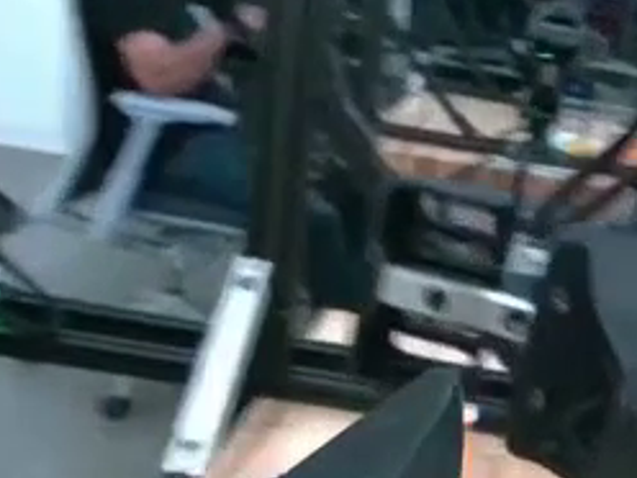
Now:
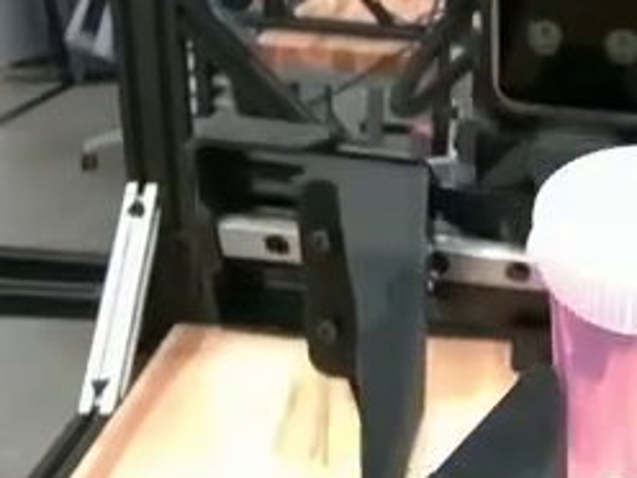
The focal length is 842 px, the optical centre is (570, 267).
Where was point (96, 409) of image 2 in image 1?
[186, 469]
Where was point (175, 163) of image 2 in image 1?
[290, 242]
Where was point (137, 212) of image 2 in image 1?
[247, 285]
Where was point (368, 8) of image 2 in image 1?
[452, 121]
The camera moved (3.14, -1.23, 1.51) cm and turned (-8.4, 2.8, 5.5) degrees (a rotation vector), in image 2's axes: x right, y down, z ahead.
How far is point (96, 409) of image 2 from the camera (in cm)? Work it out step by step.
In image 1: (186, 469)
Lens distortion: small
Corrected for the turn = (186, 469) rotated by (8.4, -2.8, -5.5) degrees = (162, 383)
Parallax in x = 162 - 96 = 66 px
Pixels from centre = 162 - 570 = -408 px
Depth = (focal length × move right - pixels from centre × move ahead) / parallax = (842 × 3.14 - (-408) × 1.51) / 66 = (2643.88 - (-616.08)) / 66 = 3259.96 / 66 = 49.4 cm
